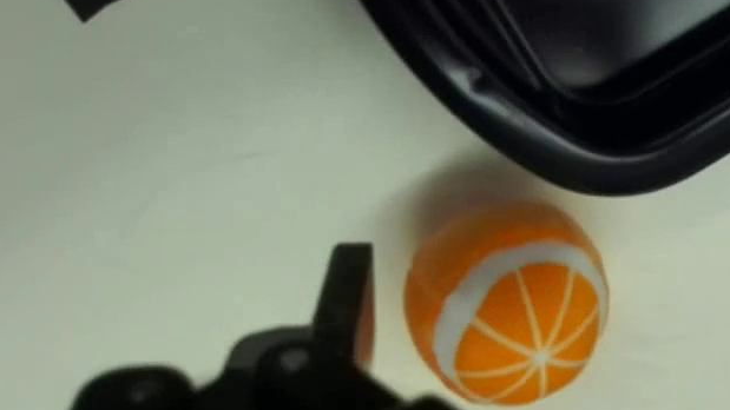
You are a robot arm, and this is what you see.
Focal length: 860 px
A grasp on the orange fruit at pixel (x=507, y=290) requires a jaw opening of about 0.052 m.
